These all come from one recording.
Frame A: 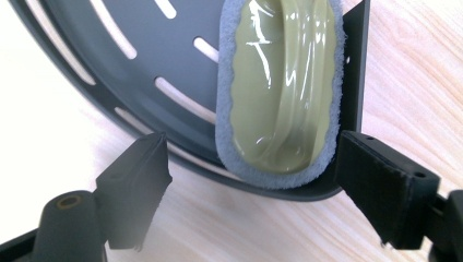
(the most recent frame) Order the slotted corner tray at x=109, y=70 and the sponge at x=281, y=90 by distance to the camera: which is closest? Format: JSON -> {"result": "sponge"}
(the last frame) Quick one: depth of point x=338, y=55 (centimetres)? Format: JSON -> {"result_cm": 15.2}
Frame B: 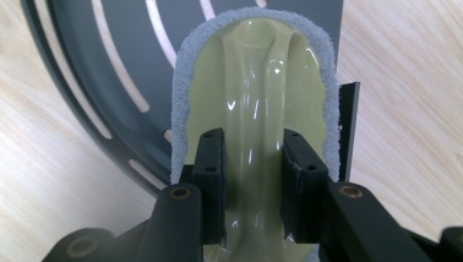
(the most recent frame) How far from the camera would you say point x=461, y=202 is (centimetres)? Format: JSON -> {"result_cm": 22.8}
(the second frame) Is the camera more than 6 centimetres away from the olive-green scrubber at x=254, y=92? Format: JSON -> {"result": true}
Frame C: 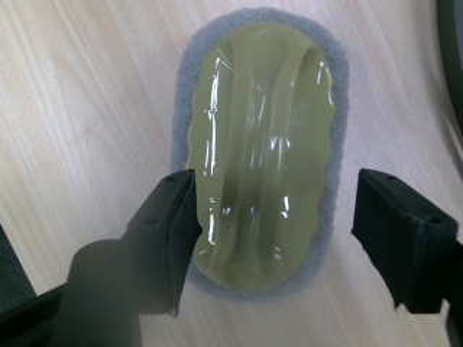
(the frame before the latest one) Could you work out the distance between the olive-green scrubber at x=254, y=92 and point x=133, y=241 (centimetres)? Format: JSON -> {"result_cm": 5.6}
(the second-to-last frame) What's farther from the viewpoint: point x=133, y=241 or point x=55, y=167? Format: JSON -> {"result": "point x=55, y=167"}
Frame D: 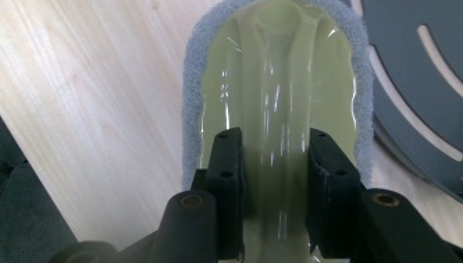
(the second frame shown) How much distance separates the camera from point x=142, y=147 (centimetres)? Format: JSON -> {"result_cm": 21.0}
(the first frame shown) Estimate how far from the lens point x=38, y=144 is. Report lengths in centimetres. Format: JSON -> {"result_cm": 18.0}
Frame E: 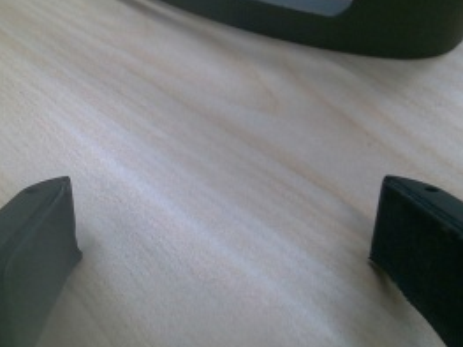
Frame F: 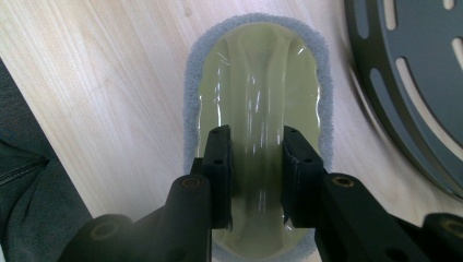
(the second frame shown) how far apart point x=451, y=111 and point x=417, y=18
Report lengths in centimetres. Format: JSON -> {"result_cm": 8.0}
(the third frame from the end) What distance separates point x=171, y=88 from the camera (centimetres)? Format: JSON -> {"result_cm": 23.4}
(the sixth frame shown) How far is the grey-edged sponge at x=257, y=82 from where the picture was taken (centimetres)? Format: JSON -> {"result_cm": 8.8}
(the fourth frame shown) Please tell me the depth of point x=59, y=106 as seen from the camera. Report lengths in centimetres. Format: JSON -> {"result_cm": 24.0}
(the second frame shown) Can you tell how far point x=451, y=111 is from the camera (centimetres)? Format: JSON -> {"result_cm": 21.9}
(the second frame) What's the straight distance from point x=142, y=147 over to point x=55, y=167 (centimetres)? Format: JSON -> {"result_cm": 7.3}
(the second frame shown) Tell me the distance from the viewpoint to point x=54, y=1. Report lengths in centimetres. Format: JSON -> {"result_cm": 19.5}
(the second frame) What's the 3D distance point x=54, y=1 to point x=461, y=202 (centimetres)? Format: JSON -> {"result_cm": 36.4}
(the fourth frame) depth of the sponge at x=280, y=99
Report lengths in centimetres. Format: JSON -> {"result_cm": 8.7}
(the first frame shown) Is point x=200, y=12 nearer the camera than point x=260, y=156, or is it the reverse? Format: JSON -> {"result": "point x=260, y=156"}
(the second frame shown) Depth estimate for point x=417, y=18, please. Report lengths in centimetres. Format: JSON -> {"result_cm": 21.0}
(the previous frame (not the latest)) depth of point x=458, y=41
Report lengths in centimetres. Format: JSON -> {"result_cm": 14.3}
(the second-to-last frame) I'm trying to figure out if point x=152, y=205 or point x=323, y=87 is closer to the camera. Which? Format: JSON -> {"result": "point x=152, y=205"}
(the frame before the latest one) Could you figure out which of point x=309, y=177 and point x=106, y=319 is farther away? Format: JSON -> {"result": "point x=309, y=177"}
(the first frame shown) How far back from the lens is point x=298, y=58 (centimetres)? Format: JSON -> {"result_cm": 12.6}
